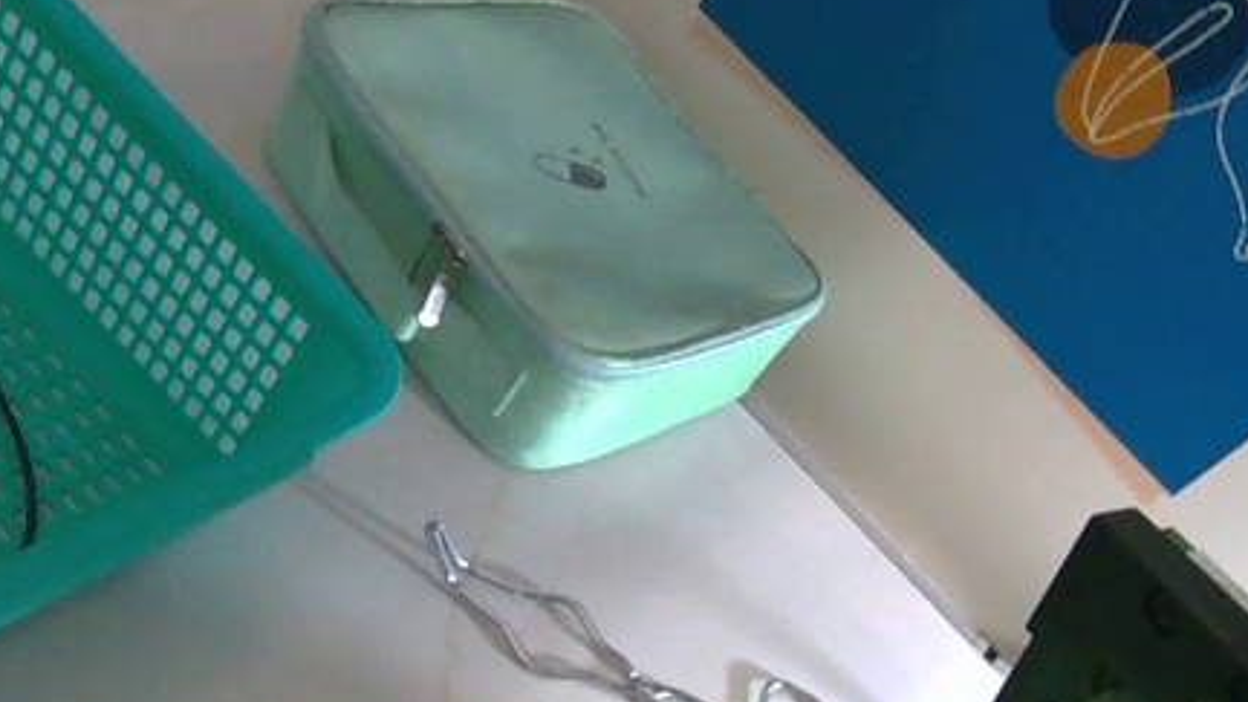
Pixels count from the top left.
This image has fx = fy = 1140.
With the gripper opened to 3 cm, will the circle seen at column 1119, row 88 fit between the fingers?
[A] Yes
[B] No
[B] No

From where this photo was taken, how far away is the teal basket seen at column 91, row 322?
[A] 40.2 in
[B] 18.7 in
[B] 18.7 in

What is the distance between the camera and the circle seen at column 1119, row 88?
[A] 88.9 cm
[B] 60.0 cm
[B] 60.0 cm

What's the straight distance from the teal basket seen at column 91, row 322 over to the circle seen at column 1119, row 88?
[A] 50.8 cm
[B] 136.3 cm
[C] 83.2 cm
[A] 50.8 cm

